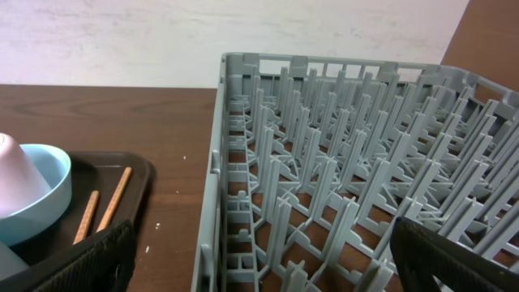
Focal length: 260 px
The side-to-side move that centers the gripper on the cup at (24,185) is 213 millimetres left.
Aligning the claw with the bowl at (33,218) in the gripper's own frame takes 206 millimetres left and 90 millimetres down.
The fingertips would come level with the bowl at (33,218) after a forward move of 116 millimetres.
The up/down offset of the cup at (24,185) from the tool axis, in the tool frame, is 61 millimetres down.
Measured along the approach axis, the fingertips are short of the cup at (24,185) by 128 millimetres.
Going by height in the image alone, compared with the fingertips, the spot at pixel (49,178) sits higher.
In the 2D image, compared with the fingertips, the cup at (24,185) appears higher.
